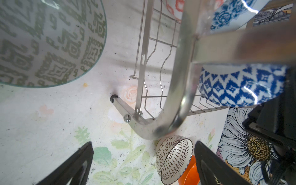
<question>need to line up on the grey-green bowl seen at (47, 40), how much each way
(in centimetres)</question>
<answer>left 11.5, then up 8.0</answer>
